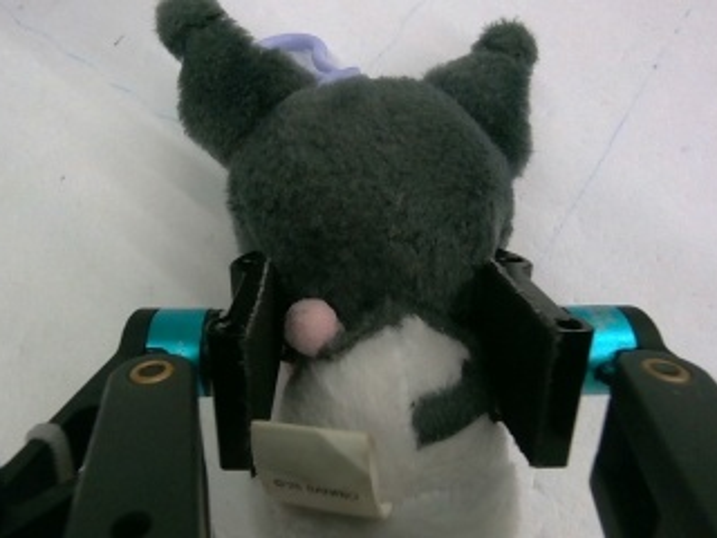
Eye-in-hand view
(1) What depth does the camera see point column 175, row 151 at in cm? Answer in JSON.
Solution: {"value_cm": 14.2}
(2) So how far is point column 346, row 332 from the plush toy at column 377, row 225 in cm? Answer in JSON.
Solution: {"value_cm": 1.8}
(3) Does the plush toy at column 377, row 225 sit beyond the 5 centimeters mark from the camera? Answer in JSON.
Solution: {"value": true}
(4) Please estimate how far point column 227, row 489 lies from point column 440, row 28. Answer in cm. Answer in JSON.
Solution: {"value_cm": 14.5}
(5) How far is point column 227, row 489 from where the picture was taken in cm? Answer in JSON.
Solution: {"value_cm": 10.7}
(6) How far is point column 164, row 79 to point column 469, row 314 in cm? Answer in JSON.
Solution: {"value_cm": 12.1}
